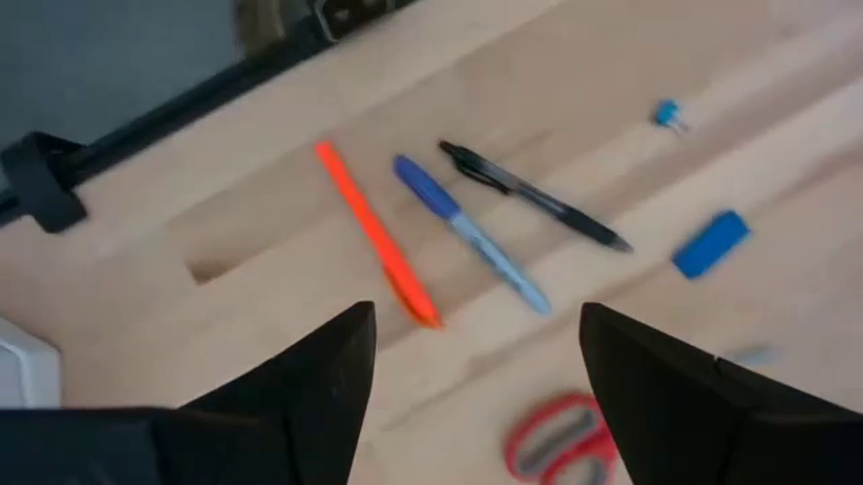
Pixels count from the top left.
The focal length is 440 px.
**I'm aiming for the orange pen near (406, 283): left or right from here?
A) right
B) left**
B)

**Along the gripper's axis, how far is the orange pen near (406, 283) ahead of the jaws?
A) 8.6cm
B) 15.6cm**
B)

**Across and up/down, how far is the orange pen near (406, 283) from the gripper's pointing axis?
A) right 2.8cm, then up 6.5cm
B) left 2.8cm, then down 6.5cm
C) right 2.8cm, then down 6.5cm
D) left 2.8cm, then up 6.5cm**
B)

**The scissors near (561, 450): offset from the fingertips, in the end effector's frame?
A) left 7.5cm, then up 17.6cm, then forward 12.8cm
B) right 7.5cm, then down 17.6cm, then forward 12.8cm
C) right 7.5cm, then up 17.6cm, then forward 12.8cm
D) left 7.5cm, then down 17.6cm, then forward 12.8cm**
B)

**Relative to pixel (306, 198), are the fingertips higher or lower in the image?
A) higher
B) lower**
B)

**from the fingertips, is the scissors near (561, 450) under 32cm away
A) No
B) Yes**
B)

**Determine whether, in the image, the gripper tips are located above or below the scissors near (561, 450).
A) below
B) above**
B)

